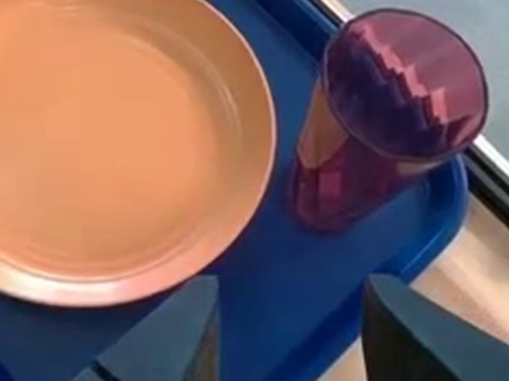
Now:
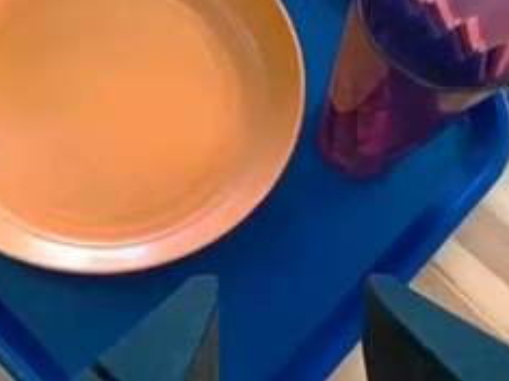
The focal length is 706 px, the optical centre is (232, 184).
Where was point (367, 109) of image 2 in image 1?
[331, 167]
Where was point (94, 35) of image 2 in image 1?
[82, 80]
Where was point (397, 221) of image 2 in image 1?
[354, 275]
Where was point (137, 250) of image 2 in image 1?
[106, 286]
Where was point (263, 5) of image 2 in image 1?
[242, 64]
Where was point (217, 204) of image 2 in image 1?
[185, 248]
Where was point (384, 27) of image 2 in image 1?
[352, 93]
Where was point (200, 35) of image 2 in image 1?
[181, 88]
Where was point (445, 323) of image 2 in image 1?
on the gripper
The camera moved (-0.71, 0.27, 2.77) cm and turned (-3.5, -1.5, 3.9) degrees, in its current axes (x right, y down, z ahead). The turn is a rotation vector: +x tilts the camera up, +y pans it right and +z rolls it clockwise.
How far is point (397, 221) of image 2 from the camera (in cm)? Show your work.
Same point in image 1: (354, 275)
Lens distortion: small
Corrected for the turn = (354, 275) rotated by (3.5, 1.5, -3.9) degrees = (377, 223)
Shift in x = 377 − 397 = -20 px
Pixels from centre = 377 − 232 = 145 px
Depth = (focal length × move right − pixels from centre × move ahead) ÷ shift = (706 × (-0.71) − 145 × 2.77) ÷ (-20) = (-501.26 − 401.65) ÷ (-20) = -902.91 ÷ (-20) = 45.1 cm
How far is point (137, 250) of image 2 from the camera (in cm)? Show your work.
Same point in image 1: (106, 286)
Lens distortion: small
Corrected for the turn = (106, 286) rotated by (3.5, 1.5, -3.9) degrees = (131, 250)
Shift in x = 131 − 137 = -6 px, too small to triangulate
Estimated depth ≈ 40.7 cm
